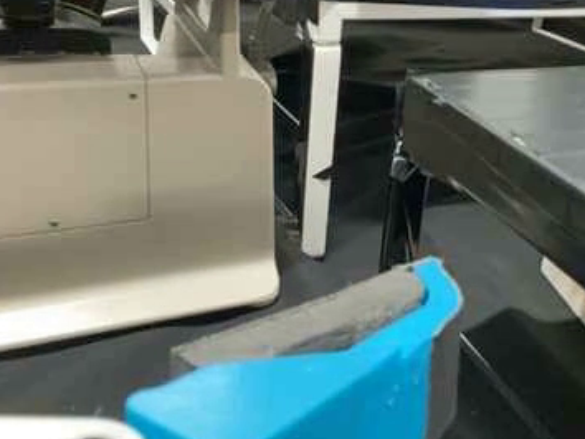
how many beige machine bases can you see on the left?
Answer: there is one beige machine base.
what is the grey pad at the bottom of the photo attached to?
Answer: a bright blue gripper finger
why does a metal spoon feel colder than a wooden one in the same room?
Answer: metal conducts heat away from your hand faster than wood does.
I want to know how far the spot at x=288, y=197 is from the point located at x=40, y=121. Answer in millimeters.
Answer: Around 176 millimetres, point to point.
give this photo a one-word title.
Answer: gripper
